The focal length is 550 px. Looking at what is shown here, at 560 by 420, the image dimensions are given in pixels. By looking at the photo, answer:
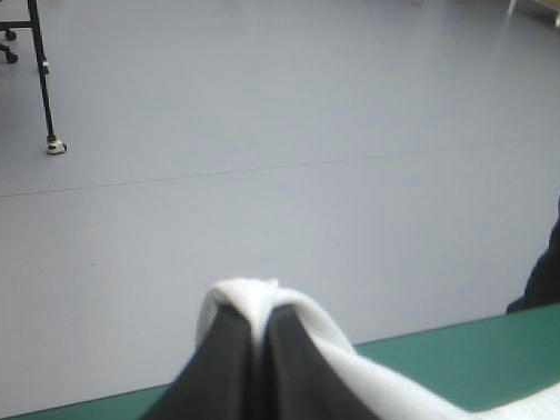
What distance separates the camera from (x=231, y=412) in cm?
7.6

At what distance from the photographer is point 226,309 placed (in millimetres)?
111

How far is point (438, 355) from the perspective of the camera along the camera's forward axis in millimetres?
663

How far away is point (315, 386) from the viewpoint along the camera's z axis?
83 mm

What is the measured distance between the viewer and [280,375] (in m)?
0.09

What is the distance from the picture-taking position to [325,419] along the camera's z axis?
0.07 meters

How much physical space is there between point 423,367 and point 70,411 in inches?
15.17

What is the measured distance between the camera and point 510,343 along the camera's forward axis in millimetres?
689

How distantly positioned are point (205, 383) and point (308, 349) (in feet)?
0.07

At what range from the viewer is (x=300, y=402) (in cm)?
7.9

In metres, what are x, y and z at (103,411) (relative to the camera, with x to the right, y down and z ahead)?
(-0.177, 0.203, 0.556)

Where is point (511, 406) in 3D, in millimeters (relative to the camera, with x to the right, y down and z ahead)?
(245, 208, 608)

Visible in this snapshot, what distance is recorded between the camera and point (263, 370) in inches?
4.09

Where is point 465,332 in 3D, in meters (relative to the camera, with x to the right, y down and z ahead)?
(0.226, 0.151, 0.695)
